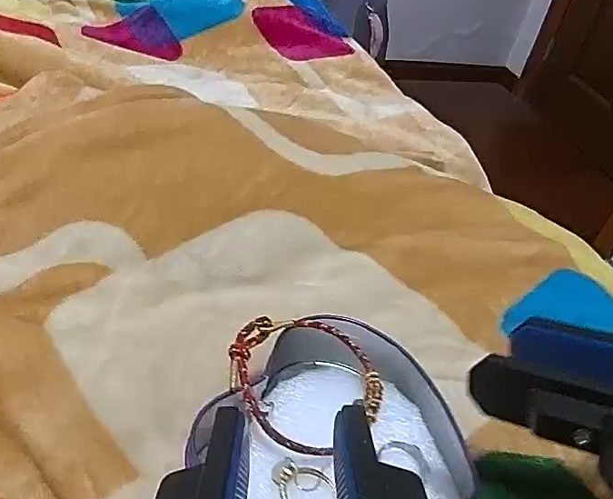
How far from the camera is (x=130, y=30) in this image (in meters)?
0.651

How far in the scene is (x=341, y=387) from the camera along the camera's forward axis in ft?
0.714

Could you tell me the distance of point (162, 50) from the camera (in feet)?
2.111

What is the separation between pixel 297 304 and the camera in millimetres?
271

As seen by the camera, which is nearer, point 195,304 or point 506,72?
point 195,304

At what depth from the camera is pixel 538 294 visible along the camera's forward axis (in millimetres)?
309

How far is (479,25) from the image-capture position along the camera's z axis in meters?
1.937

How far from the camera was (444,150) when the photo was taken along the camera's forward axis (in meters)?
0.592

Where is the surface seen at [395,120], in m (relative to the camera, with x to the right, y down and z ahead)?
(0.100, -0.145, 0.612)

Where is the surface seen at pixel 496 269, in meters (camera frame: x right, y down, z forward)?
(0.112, 0.011, 0.317)

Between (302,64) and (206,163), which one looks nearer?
(206,163)

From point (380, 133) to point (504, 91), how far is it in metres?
1.836

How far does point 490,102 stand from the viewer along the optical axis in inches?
80.35

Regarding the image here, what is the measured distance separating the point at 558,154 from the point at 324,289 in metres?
1.869

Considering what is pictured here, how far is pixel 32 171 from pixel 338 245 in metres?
0.173

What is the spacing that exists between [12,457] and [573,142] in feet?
7.016

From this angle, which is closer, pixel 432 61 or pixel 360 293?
pixel 360 293
